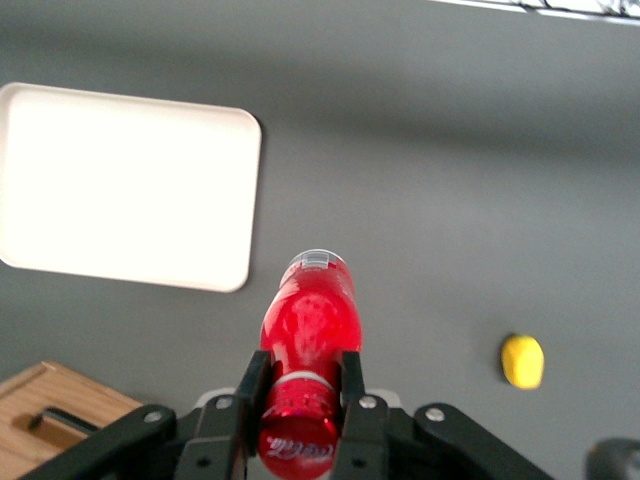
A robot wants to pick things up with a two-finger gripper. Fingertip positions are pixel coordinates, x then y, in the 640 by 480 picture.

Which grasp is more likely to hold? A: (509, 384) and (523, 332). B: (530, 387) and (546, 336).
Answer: A

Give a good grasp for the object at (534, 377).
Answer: [[495, 373], [544, 341]]

